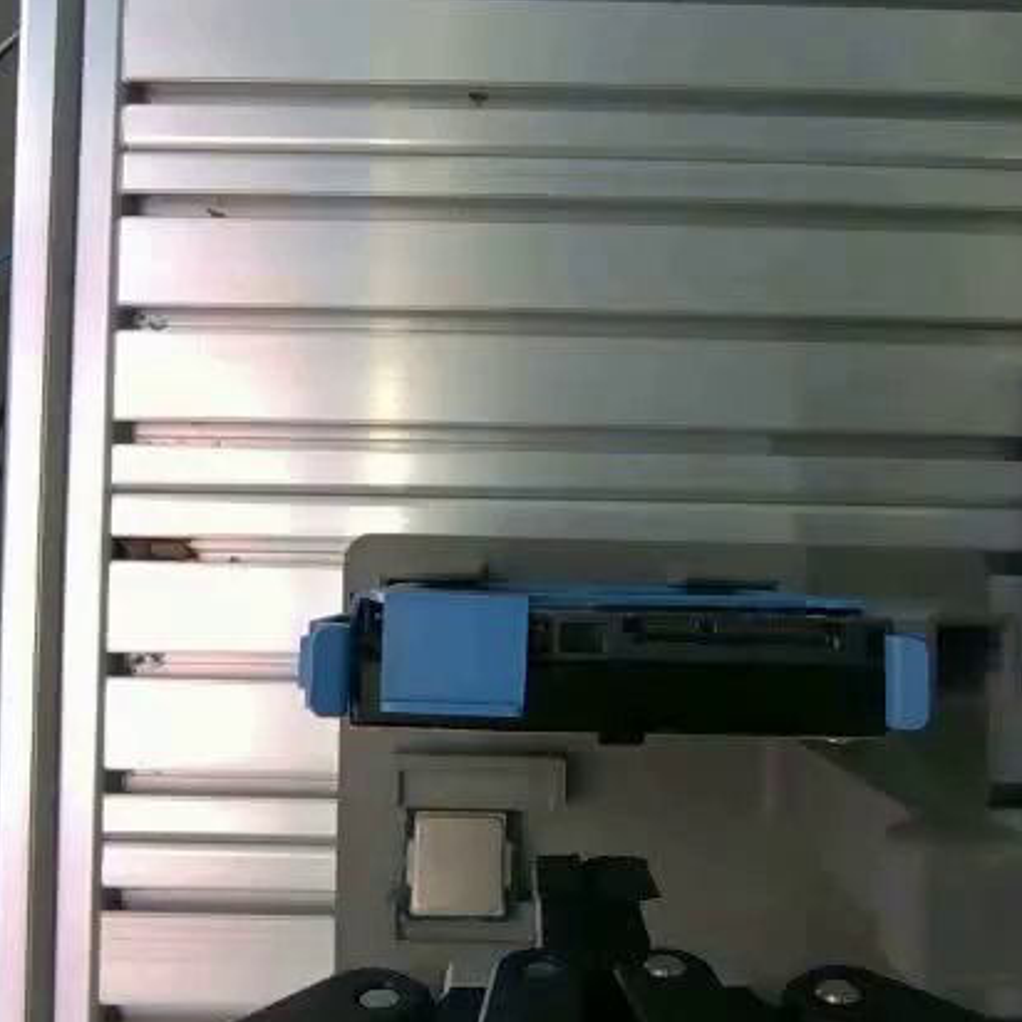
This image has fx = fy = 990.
**Question:** If a cursor that belongs on the disk sat on the processor chip at pixel (x=460, y=866) instead, which way would it be off, right or left?
**Answer:** Left

**Question:** With y measured upward from the image's bottom edge, is the y of the processor chip at pixel (x=460, y=866) greater than the y of the disk?
**Answer:** No

**Question:** If this photo were mirrored left-to-right, would the disk appear on the left or right of the processor chip at pixel (x=460, y=866)?
**Answer:** Left

**Question:** If the camera moved only as far as the disk is away, would it still fall short of the processor chip at pixel (x=460, y=866)?
**Answer:** Yes

**Question:** Does the processor chip at pixel (x=460, y=866) miss out on being the more distant of it and the disk from the lens?
**Answer:** No

